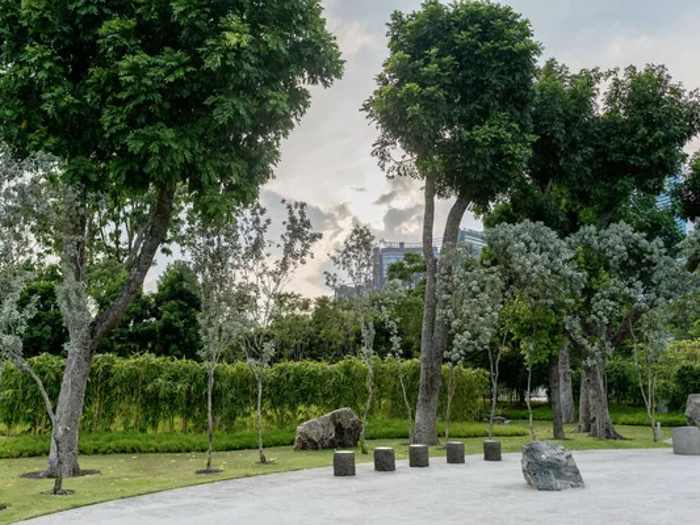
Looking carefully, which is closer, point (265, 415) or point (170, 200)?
point (170, 200)

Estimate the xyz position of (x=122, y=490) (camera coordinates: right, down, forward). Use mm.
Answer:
(-3779, 3790, 10644)

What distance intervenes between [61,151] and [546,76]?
683 inches

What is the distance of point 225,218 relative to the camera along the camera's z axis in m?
13.6

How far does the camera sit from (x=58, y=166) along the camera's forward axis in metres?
13.2

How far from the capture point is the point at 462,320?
1855 centimetres

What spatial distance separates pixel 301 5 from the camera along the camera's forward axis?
14.1 metres

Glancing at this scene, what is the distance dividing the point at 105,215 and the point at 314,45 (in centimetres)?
679

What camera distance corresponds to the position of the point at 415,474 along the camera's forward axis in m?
12.1

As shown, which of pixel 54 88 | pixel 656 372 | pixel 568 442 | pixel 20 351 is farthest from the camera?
pixel 656 372

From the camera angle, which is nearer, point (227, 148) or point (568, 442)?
point (227, 148)

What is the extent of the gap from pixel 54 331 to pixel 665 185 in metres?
26.5

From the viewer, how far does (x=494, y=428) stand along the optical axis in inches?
888

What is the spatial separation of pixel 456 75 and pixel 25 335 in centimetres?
2027

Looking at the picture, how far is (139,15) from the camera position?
13.7 metres

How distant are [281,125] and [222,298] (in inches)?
169

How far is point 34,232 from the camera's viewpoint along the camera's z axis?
11.0 m

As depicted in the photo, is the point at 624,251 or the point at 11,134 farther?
the point at 624,251

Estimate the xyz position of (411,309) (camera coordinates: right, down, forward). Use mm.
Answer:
(3208, 2424, 33285)

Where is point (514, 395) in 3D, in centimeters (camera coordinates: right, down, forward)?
(1072, 871, 4182)

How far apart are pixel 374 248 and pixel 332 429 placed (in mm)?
5282

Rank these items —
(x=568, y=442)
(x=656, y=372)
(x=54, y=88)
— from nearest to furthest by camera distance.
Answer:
1. (x=54, y=88)
2. (x=568, y=442)
3. (x=656, y=372)

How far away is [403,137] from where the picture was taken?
754 inches
